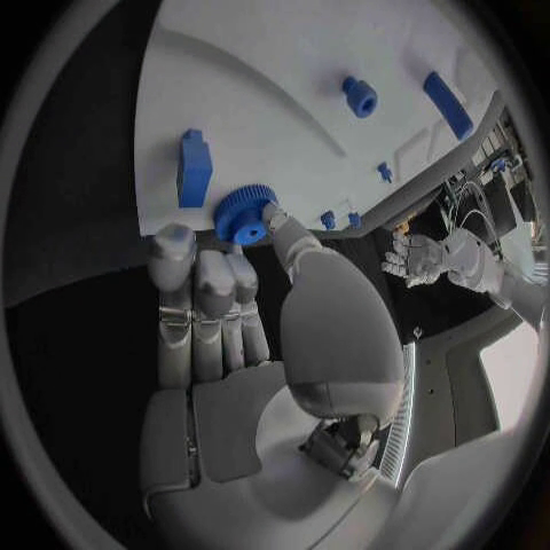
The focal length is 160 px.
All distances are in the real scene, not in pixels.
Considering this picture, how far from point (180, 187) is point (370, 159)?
175mm

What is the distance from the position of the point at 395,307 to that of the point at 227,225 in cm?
283.5

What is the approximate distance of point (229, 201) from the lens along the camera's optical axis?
4.23 inches

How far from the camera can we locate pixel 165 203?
83 mm

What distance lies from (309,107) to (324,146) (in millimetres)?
40

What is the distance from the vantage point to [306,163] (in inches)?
4.25

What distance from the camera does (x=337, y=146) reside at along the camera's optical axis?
99 millimetres

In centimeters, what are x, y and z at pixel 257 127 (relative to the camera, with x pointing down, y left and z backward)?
(-6.2, 0.7, -6.8)

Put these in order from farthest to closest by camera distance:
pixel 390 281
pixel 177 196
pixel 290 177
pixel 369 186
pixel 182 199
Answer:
pixel 390 281
pixel 369 186
pixel 290 177
pixel 177 196
pixel 182 199

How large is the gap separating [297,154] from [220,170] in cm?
5.4

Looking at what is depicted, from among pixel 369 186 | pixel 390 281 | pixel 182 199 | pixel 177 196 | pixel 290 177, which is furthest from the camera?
pixel 390 281

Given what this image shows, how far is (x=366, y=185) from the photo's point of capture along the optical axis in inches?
7.06

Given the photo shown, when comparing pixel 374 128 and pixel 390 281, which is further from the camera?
pixel 390 281

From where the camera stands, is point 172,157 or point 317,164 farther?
point 317,164

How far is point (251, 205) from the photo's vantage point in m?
0.118

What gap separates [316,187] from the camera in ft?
0.478

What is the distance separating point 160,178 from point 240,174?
50 mm

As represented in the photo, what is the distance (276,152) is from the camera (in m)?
0.089

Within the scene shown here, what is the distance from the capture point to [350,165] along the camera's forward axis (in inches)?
5.03

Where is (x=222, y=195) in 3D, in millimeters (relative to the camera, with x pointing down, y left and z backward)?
(-47, 35, -105)

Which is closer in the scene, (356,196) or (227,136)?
(227,136)

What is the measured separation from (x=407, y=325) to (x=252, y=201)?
303.0 centimetres

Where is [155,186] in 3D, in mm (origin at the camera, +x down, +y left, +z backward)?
(-40, 65, -68)
